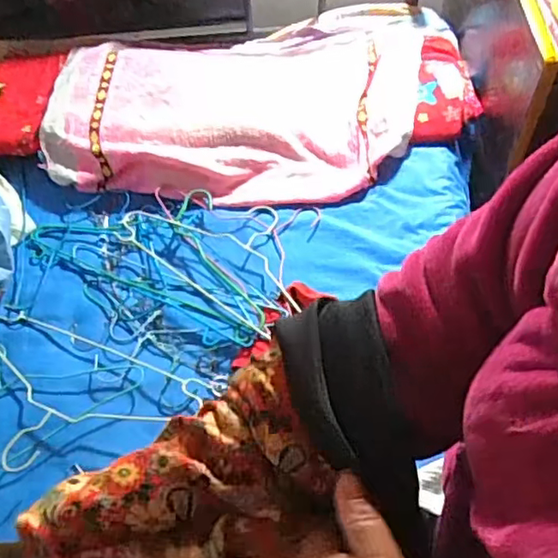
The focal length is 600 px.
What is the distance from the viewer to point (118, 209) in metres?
1.079

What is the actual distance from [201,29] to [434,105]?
0.526 metres

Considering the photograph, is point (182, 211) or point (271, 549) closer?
point (271, 549)

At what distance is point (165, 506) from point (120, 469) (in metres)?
0.038

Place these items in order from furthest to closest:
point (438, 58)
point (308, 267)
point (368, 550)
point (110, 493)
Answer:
point (438, 58)
point (308, 267)
point (110, 493)
point (368, 550)

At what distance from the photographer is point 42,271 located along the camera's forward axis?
103.1 centimetres

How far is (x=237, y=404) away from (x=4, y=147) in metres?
0.914

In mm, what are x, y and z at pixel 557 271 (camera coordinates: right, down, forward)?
(114, -4, 247)

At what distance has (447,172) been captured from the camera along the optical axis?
1052mm

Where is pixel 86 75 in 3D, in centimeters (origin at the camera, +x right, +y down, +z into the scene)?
(-36.5, -38.6, 112.6)

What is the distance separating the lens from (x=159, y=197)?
3.523ft

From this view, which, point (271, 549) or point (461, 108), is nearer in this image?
point (271, 549)

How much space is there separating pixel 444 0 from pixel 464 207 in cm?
47.4

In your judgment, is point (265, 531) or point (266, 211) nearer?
point (265, 531)

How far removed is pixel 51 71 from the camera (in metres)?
1.127

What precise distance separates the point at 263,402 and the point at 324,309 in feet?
0.261

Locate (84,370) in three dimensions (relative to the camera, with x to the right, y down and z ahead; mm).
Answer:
(-294, 137, 919)

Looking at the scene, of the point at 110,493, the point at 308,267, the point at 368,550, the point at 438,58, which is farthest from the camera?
the point at 438,58

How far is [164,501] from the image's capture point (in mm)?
366

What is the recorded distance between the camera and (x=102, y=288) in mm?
1003

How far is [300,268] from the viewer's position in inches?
38.72

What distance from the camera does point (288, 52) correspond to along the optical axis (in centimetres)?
119.6

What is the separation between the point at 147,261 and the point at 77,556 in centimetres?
69.6
